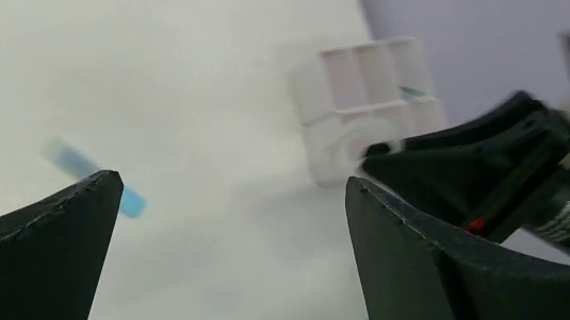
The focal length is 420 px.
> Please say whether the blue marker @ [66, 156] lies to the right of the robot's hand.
no
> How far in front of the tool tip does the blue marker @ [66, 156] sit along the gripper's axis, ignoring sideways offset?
168mm
